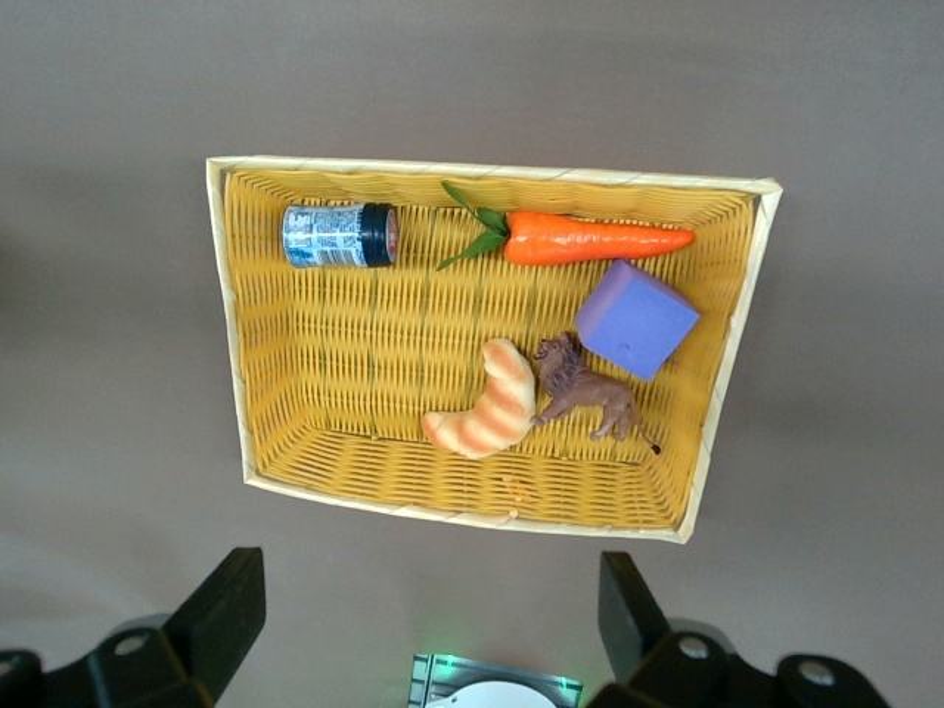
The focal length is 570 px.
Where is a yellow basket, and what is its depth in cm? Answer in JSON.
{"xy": [345, 353], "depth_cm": 50.8}
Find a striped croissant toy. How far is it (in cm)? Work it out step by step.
Location: (483, 431)
Opposite edges: (453, 450), (527, 363)
Apparent span = sqrt((527 - 453)**2 + (450 - 363)**2) = 114 px
True span ~ 10.1 cm
Distance from the camera = focal length * true span / apparent span = 570 * 10.1 / 114 = 50.5 cm
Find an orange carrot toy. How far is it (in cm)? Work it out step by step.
Location: (539, 239)
Opposite edges: (485, 228), (689, 242)
Apparent span = sqrt((689 - 485)**2 + (242 - 228)**2) = 204 px
True span ~ 15.4 cm
Distance from the camera = focal length * true span / apparent span = 570 * 15.4 / 204 = 43.0 cm
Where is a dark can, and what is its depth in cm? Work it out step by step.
Location: (359, 235)
Opposite edges: (282, 236), (397, 234)
Apparent span = sqrt((397 - 282)**2 + (236 - 234)**2) = 115 px
True span ~ 8.4 cm
Distance from the camera = focal length * true span / apparent span = 570 * 8.4 / 115 = 41.6 cm
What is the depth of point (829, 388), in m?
0.476
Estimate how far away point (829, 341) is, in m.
0.462
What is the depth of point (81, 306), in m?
0.524
